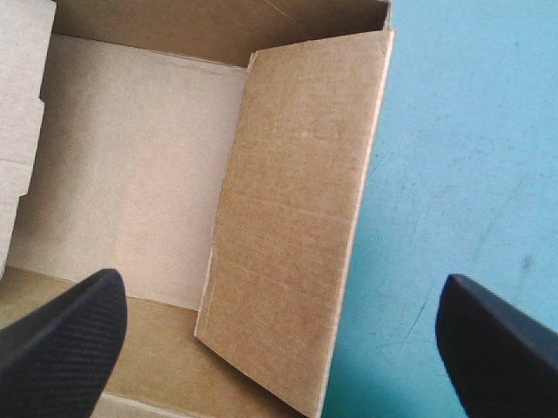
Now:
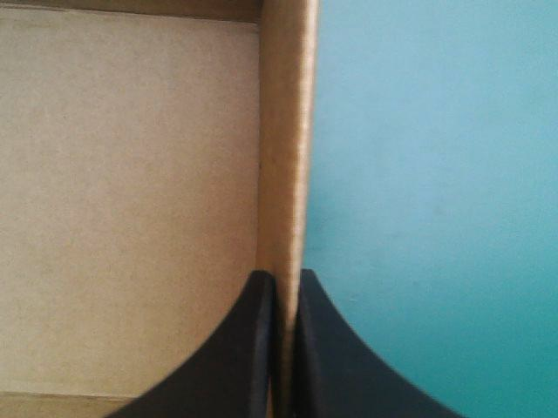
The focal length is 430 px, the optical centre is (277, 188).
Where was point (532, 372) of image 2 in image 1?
out of view
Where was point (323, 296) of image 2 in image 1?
on the gripper
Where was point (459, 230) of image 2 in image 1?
out of view
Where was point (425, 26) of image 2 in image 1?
out of view
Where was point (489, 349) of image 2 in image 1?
out of view
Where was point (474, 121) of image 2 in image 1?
out of view
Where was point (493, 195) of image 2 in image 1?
out of view
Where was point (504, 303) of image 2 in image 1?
out of view
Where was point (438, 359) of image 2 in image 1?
out of view
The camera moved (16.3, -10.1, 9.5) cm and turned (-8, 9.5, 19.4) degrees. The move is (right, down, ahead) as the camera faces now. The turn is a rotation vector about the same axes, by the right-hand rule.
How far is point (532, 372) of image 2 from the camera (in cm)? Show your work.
Match in image 1: out of view, so can't triangulate
Depth by eye ~ 23.5 cm
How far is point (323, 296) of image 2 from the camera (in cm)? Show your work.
Match in image 1: it moves with the camera, so can't triangulate
Depth by eye ~ 10.2 cm
